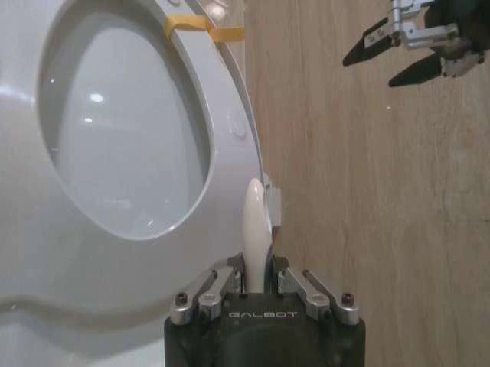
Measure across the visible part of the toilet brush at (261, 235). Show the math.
Actual size ≈ 2.1 cm
Opposite edges: (243, 235), (272, 235)
Apparent size = 272 - 243 = 29 px
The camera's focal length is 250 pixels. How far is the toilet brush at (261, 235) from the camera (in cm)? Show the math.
Depth = focal length * actual size / apparent size = 250 * 2.1 / 29 = 18.1 cm
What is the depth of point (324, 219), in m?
0.682
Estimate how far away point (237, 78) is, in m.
0.450
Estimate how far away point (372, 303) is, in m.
0.573
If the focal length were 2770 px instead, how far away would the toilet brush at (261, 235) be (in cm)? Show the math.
Depth = focal length * actual size / apparent size = 2770 * 2.1 / 29 = 200.6 cm
